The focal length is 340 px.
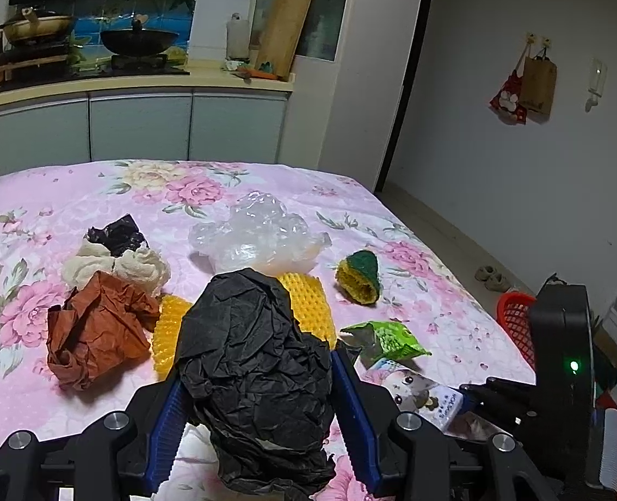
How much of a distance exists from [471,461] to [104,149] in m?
1.21

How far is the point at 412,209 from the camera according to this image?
98.09 inches

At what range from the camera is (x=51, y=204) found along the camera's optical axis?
12.66 inches

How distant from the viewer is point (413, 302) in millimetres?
341

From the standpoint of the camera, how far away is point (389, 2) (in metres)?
0.90

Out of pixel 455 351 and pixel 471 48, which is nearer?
pixel 455 351

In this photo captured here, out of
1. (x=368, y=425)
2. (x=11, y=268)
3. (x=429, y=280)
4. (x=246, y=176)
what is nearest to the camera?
(x=368, y=425)

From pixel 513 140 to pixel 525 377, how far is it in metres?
1.99

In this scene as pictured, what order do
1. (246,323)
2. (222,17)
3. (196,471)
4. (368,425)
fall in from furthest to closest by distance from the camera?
(222,17) > (196,471) > (246,323) > (368,425)

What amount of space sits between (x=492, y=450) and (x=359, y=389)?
43 millimetres

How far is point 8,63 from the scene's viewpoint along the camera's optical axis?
662 millimetres

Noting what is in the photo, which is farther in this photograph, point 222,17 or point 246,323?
point 222,17

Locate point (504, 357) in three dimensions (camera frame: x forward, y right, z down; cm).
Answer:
(29.6, 20.9, 10.5)

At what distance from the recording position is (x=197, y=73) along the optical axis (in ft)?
3.57

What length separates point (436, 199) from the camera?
2.35 m

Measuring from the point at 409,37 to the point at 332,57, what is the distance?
33.6cm

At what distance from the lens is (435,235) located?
221.9 centimetres

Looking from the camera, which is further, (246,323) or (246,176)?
(246,176)

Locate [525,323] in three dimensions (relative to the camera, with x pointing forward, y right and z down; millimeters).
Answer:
(471, 371, 112)

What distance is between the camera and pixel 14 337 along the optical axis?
0.581ft

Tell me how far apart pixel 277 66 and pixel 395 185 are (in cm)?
168.0

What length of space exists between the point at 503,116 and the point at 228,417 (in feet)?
7.52

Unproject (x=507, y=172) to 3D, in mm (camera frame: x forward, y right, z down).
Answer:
(1824, 1280, -506)
